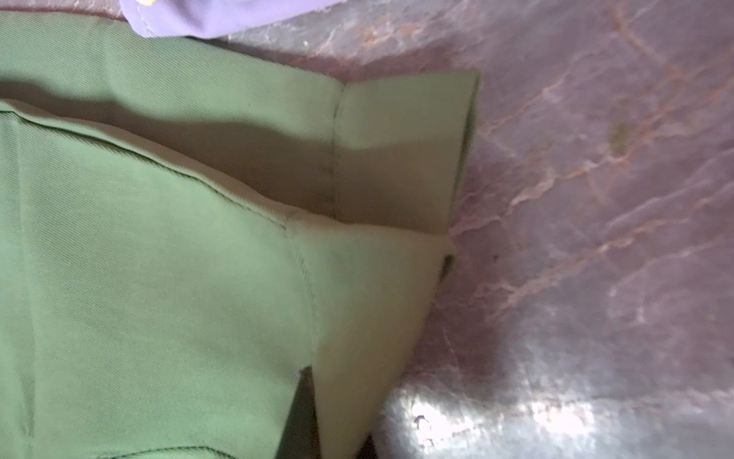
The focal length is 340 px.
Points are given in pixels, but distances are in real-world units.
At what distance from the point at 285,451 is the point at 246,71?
104mm

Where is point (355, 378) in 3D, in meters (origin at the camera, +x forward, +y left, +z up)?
(0.081, 0.003, -0.032)

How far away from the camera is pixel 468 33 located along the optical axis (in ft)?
0.335

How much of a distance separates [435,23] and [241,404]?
0.130m

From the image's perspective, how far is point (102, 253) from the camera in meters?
0.108

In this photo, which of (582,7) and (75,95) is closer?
(582,7)

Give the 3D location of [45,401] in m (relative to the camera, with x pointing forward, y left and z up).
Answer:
(0.115, 0.121, -0.060)

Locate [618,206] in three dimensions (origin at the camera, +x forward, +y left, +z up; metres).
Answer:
(0.101, -0.067, 0.006)

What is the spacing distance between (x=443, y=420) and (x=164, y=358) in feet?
0.307

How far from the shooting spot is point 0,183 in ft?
0.391

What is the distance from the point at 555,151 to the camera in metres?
0.102

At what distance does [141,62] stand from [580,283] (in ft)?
0.543

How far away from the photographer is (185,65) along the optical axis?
112mm

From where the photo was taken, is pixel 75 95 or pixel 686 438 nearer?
pixel 686 438

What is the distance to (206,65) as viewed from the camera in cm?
11.0

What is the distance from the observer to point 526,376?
111mm

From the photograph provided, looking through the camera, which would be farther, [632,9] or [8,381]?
[8,381]

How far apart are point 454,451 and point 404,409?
18mm

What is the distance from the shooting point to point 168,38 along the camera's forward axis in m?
0.113

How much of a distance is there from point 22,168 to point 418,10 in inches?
6.17

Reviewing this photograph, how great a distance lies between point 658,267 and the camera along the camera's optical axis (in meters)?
0.101
